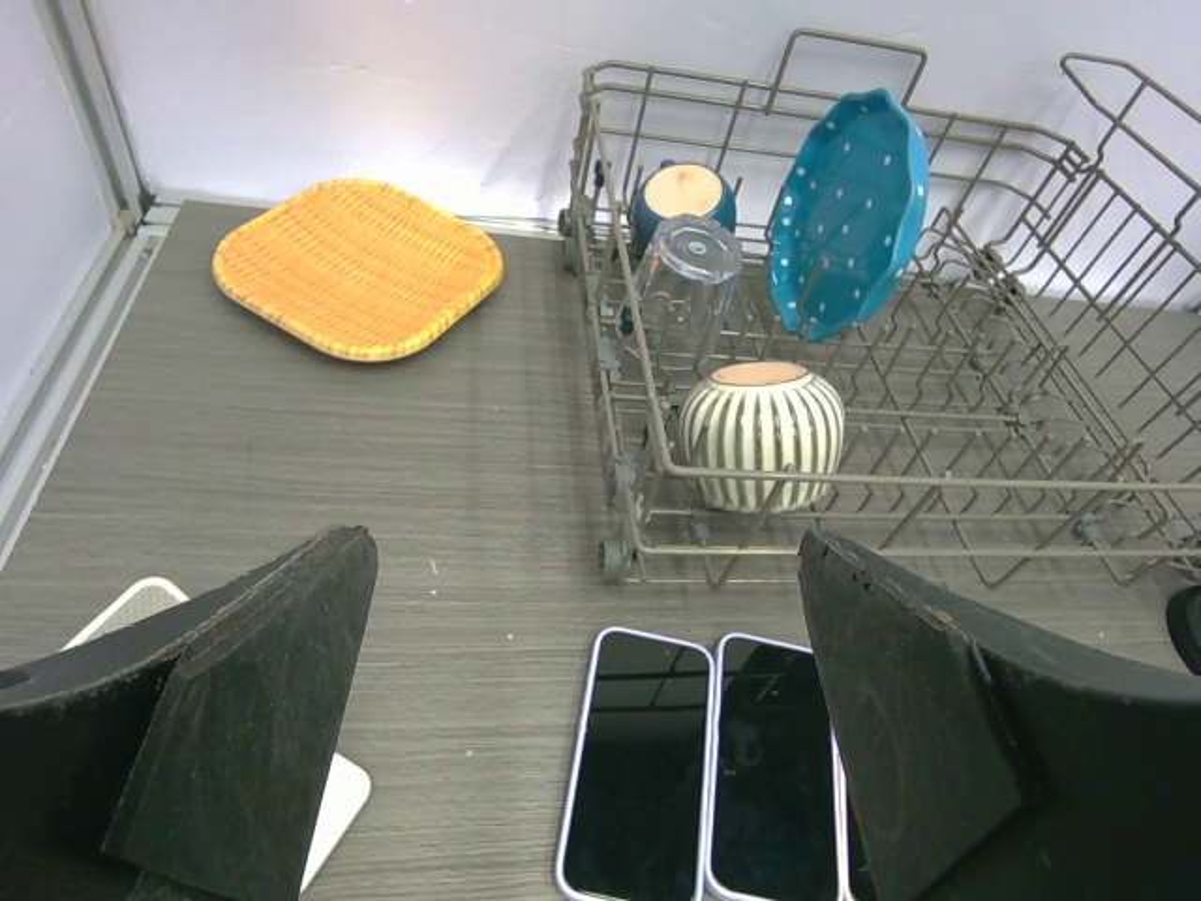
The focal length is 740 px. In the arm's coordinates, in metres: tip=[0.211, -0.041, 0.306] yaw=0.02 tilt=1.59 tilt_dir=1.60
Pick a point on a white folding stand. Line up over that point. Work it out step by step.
White folding stand: pixel (348, 787)
Going straight down, the gripper lands at: (486, 866)
Error right in the picture: about -0.073 m
Error up in the picture: about 0.031 m
Picture right, in the arm's axes = (cos(yaw), sin(yaw)) = (cos(0.02), sin(0.02)) = (1.000, 0.020)
Picture up, in the arm's axes = (-sin(yaw), cos(yaw)) = (-0.020, 1.000)
Move = error right * picture right + error up * picture up = -0.073 * (1.000, 0.020) + 0.031 * (-0.020, 1.000) = (-0.074, 0.030) m
New position = tip + move = (0.211, -0.041) + (-0.074, 0.030) = (0.137, -0.011) m
Length of the move = sqrt((-0.074)^2 + 0.030^2) = 0.080 m
Lined up already (within 0.02 m)? 0.080 >= 0.02, so no
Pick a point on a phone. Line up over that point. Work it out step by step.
Phone: pixel (631, 836)
Going straight down, the gripper lands at: (486, 866)
Error right in the picture: about 0.072 m
Error up in the picture: about 0.015 m
Picture right, in the arm's axes = (cos(yaw), sin(yaw)) = (cos(0.02), sin(0.02)) = (1.000, 0.020)
Picture up, in the arm's axes = (-sin(yaw), cos(yaw)) = (-0.020, 1.000)
Move = error right * picture right + error up * picture up = 0.072 * (1.000, 0.020) + 0.015 * (-0.020, 1.000) = (0.072, 0.016) m
New position = tip + move = (0.211, -0.041) + (0.072, 0.016) = (0.283, -0.025) m
Length of the move = sqrt(0.072^2 + 0.016^2) = 0.074 m
Lined up already (within 0.02 m)? 0.074 >= 0.02, so no
